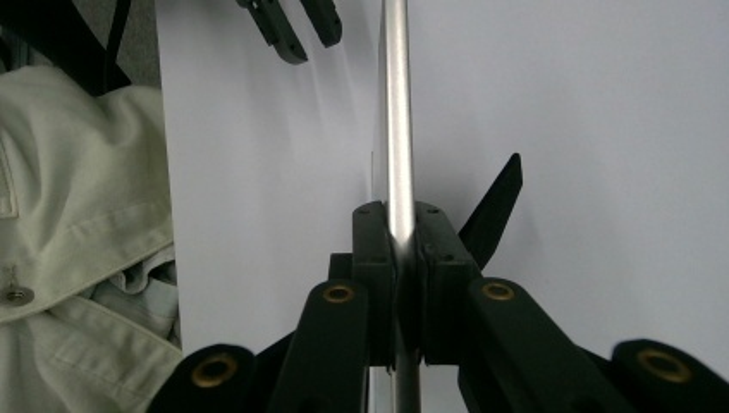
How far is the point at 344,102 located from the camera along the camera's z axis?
290mm

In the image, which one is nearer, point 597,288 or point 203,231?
point 597,288

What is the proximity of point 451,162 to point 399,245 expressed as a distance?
198 millimetres

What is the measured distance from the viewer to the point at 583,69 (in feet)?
0.920

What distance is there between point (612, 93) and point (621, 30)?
0.054m

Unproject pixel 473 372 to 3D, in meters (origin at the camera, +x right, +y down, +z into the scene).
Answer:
(0.021, 0.032, 0.072)

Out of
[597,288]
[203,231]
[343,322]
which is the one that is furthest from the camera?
[203,231]

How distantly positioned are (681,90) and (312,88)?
27.4 centimetres

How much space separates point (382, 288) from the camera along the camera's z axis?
0.253ft

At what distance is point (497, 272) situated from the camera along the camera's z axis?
25.6 centimetres

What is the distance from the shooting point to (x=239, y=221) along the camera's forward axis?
27.9 cm

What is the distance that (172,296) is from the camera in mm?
297

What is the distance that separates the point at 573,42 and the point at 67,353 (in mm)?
425

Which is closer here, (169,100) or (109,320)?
(109,320)

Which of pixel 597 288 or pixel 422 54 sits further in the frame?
pixel 422 54

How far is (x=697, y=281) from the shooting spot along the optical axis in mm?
245

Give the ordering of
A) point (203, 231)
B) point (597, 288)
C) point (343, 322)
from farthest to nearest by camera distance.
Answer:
point (203, 231), point (597, 288), point (343, 322)

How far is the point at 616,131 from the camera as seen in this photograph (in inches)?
10.58

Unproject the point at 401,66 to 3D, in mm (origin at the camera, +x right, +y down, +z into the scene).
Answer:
(10, -36, 95)

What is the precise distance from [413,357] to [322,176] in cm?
20.9

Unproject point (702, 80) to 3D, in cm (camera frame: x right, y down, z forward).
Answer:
(24.7, -9.2, 27.2)

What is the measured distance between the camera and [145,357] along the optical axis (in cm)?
28.2

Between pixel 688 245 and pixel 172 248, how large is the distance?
0.375m
